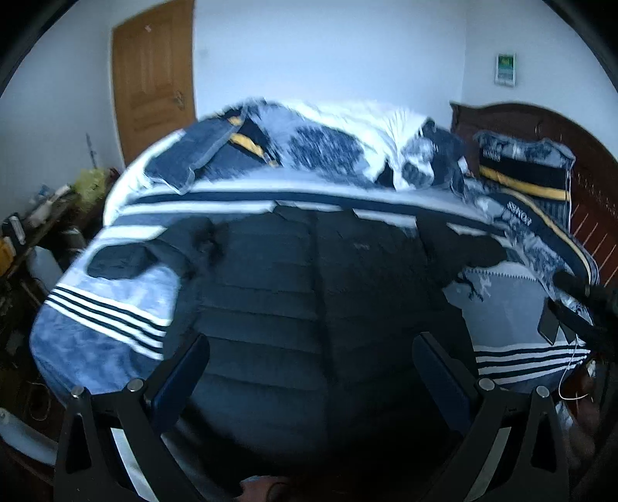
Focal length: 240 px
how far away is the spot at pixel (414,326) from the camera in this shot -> roughly 34.2 centimetres
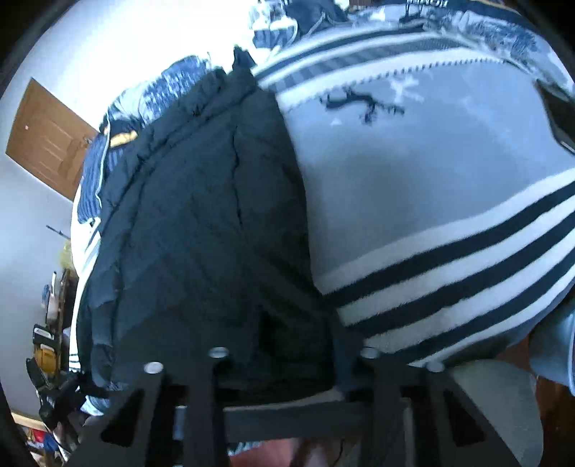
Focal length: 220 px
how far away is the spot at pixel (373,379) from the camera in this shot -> roughly 6.5 centimetres
